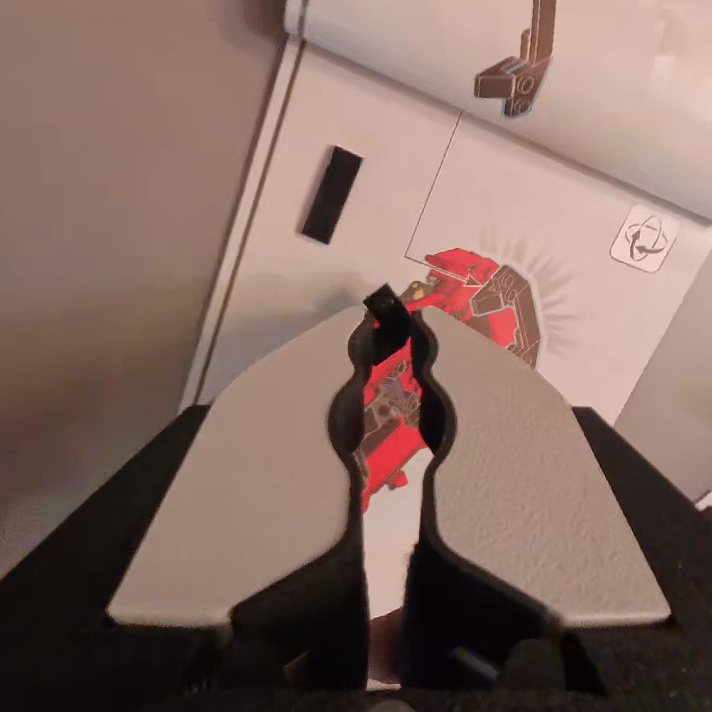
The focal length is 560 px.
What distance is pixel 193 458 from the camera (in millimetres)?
87

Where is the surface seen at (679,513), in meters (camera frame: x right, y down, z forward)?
(0.045, 0.022, 0.074)

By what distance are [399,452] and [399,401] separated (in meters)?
0.02

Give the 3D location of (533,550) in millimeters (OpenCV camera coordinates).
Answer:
(23, 25, 70)

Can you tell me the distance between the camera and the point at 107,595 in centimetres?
6.8

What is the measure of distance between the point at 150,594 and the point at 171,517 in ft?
0.04

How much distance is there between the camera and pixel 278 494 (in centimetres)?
8.0

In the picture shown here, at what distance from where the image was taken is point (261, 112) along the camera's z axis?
0.14m

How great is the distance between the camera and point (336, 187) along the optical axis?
0.15 meters

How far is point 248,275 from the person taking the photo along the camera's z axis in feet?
0.51

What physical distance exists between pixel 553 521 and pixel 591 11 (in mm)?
109

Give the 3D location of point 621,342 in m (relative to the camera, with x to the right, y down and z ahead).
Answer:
(0.080, -0.004, 0.162)

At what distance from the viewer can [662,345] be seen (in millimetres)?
162

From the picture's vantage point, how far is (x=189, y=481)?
8.3 centimetres

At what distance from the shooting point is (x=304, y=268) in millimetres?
155
